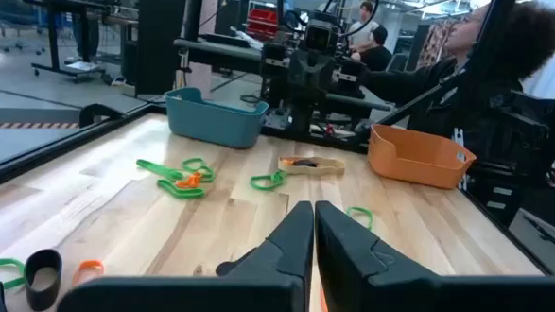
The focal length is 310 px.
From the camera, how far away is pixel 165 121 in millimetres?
707

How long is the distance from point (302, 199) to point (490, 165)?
0.585m

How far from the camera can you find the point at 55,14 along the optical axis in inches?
155.24

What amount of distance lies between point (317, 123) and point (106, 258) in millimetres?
610

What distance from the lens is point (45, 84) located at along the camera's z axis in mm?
3705

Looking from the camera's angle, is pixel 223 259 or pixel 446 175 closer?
pixel 223 259

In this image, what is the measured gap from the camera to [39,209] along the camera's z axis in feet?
1.170

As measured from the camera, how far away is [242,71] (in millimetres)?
1090

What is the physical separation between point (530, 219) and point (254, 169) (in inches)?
112.34

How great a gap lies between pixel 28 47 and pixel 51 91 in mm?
1959

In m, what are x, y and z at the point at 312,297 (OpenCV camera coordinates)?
(0.035, 0.142, 0.303)

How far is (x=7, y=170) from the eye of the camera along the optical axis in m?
0.400

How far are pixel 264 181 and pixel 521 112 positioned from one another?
0.734m

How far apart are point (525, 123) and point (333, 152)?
19.06 inches

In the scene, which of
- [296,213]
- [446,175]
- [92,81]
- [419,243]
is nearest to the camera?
[296,213]

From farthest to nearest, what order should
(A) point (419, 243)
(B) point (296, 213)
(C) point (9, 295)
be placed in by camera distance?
(A) point (419, 243)
(C) point (9, 295)
(B) point (296, 213)

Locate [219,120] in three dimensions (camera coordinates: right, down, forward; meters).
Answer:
(-0.112, -0.069, 0.606)

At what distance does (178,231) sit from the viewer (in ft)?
1.191

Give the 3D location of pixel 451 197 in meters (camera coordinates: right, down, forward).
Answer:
(0.345, 0.082, 0.592)

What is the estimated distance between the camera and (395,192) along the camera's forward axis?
0.572 m

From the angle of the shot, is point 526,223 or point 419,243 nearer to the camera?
point 419,243

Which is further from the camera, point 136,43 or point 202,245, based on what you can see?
point 136,43

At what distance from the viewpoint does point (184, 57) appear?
112.6 cm
